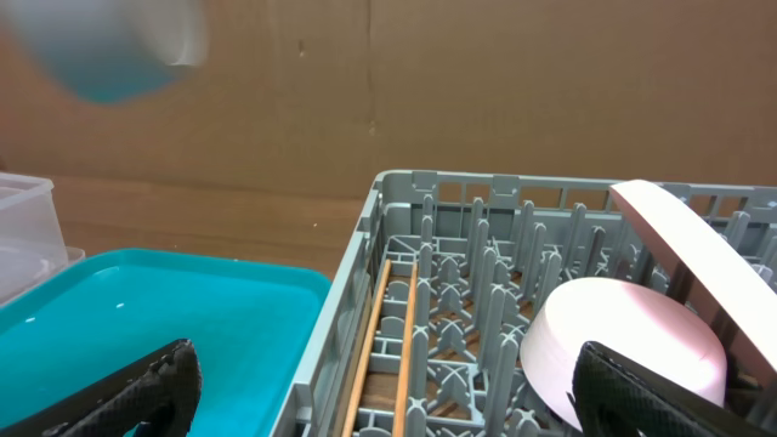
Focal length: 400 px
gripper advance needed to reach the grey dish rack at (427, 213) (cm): 37
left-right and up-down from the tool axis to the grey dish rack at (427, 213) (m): right by 0.05, then down by 0.12
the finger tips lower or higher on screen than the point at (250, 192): lower
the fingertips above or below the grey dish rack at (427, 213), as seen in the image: below
